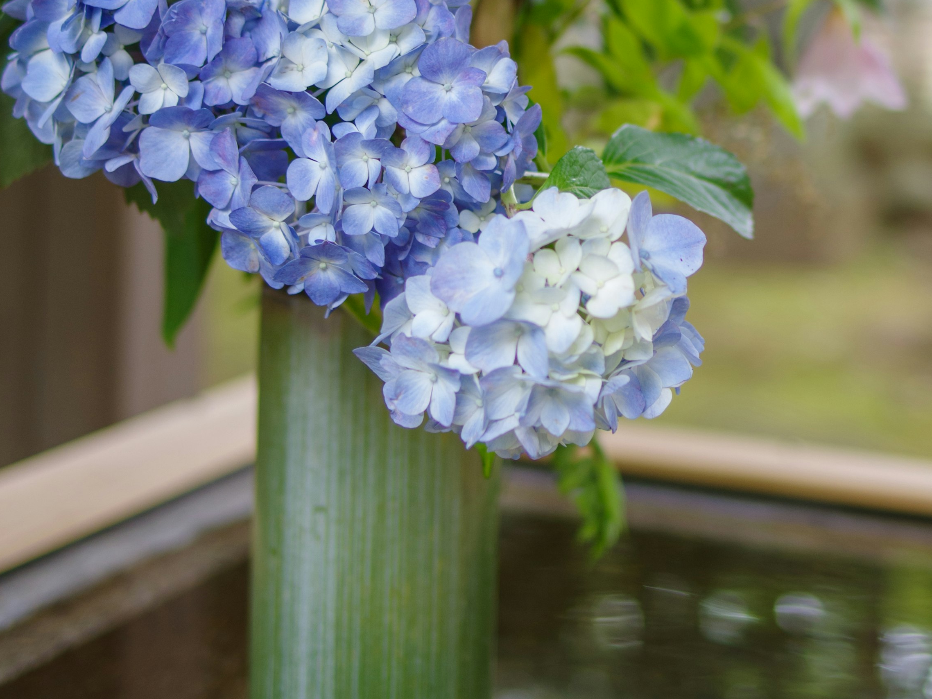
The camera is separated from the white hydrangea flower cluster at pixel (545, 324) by 72.1 cm.
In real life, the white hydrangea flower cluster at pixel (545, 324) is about 12.1 cm long.
